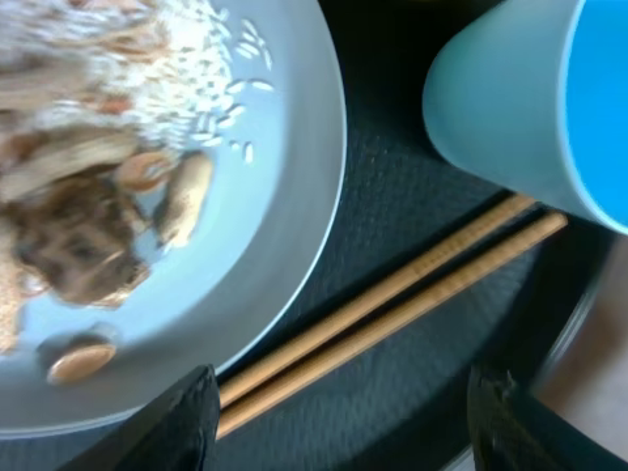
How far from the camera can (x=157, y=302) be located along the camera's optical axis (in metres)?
0.162

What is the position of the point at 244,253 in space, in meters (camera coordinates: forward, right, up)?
(0.163, -0.026, -0.007)

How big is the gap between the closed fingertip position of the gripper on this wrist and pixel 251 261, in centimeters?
7.7

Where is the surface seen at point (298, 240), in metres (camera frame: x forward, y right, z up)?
(0.158, -0.005, -0.002)

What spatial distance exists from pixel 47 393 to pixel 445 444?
162 millimetres

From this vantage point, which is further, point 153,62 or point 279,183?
point 279,183

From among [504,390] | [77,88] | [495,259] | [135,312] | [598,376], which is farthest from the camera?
[598,376]

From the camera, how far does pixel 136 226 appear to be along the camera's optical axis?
14.3 cm

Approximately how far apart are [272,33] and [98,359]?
13.0 cm

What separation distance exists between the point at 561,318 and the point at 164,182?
180mm

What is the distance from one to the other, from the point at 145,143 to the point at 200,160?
1.8 centimetres

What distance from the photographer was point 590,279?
0.186 meters

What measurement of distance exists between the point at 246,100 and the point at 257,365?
10.3 cm

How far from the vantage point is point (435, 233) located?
18.4 cm

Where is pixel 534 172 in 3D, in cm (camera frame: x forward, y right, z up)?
(10.9, 5.9, 1.7)

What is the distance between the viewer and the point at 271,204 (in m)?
0.162

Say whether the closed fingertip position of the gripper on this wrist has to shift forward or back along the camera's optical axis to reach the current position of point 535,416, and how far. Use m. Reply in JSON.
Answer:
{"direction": "back", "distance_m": 0.030}

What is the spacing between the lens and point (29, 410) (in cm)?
14.8

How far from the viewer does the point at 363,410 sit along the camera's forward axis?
0.192m

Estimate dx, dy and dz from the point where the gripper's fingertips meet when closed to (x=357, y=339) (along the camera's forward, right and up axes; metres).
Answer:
(0.086, 0.013, -0.011)

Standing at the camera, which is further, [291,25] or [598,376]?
[598,376]

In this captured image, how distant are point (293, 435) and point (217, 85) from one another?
146 millimetres

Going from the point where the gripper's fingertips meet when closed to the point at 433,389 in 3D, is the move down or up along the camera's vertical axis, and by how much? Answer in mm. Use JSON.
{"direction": "down", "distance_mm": 39}

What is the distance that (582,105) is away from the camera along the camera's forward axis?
13.8 centimetres

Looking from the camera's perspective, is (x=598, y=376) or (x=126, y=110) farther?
(x=598, y=376)

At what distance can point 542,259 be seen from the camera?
0.644 ft

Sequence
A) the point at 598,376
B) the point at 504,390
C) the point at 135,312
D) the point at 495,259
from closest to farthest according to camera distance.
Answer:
1. the point at 504,390
2. the point at 135,312
3. the point at 495,259
4. the point at 598,376
